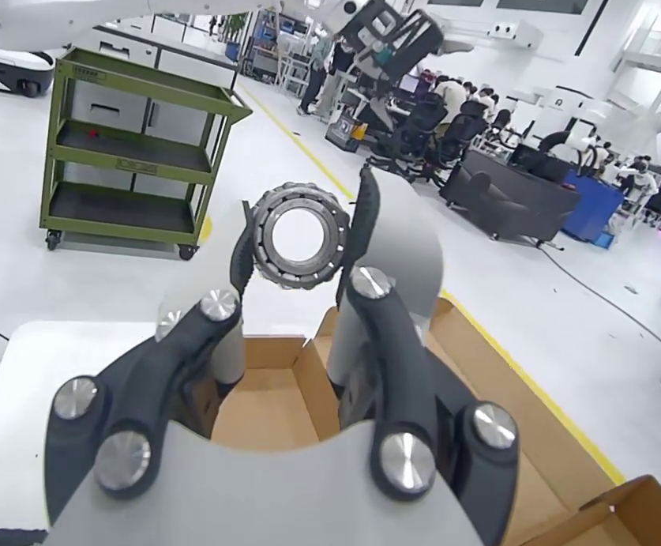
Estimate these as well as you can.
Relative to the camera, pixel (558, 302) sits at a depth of 10.1 ft.
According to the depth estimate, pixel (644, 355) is 9.4 ft from the camera.
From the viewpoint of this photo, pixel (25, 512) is 1.2 ft away.
